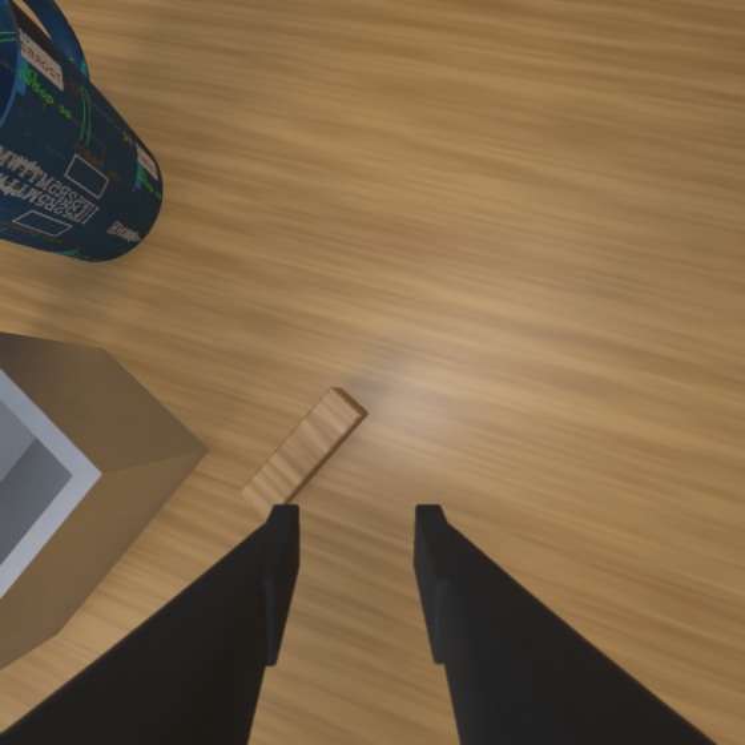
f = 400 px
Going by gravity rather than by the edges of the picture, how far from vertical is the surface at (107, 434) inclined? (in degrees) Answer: approximately 0 deg
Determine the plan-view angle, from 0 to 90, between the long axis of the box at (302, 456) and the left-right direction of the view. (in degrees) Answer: approximately 48 deg
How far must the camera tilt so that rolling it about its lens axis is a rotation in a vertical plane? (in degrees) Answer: approximately 81 deg
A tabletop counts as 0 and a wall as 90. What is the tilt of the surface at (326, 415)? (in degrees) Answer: approximately 0 deg
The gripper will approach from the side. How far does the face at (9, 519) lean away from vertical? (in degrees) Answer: approximately 90 deg
